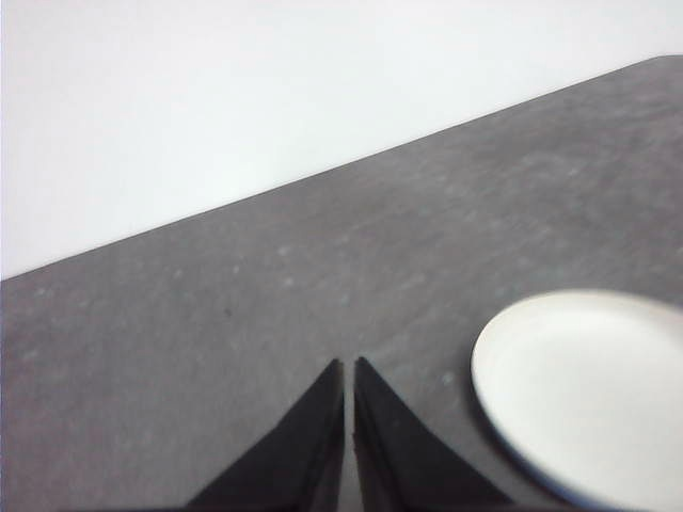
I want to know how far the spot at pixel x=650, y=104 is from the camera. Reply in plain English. The spot at pixel x=650, y=104 is at a depth of 822 millimetres.
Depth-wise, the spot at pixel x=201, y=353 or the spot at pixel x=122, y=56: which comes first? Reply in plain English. Out of the spot at pixel x=201, y=353 and the spot at pixel x=122, y=56, closest to the camera is the spot at pixel x=201, y=353.
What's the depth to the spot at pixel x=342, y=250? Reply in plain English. Along the camera's viewing axis, the spot at pixel x=342, y=250 is 606 millimetres out.
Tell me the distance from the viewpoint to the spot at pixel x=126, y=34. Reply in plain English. From the viewpoint of this photo, the spot at pixel x=126, y=34 is 620 millimetres away.
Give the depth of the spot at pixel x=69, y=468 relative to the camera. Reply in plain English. From where the picture was taken, the spot at pixel x=69, y=468 is about 398 millimetres away.
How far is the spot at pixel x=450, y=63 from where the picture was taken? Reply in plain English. Along the camera's viewing axis, the spot at pixel x=450, y=63 is 838 millimetres out.
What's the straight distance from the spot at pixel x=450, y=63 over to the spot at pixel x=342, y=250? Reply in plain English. From the spot at pixel x=450, y=63 to the spot at pixel x=342, y=250 it is 440 millimetres.
